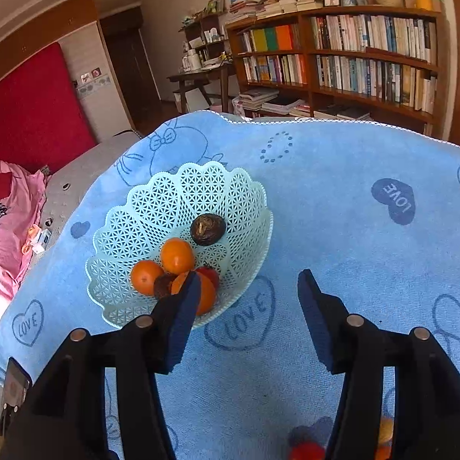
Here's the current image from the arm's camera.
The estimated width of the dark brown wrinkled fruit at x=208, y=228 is 4 centimetres.
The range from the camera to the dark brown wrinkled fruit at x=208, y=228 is 26 centimetres.
